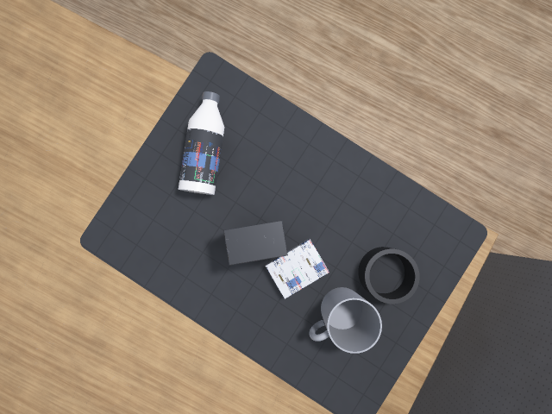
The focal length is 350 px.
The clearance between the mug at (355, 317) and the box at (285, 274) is 1.3 inches.
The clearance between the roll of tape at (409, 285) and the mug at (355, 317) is 0.6 inches.
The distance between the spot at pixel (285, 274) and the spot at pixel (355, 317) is 5.9 inches.
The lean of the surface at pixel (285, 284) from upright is 90°.
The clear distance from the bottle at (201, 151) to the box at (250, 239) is 2.6 inches.
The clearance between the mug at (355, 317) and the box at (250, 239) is 4.2 inches.
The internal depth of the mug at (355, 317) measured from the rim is 4.0 inches.
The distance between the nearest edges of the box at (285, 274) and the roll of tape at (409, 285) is 2.2 inches.
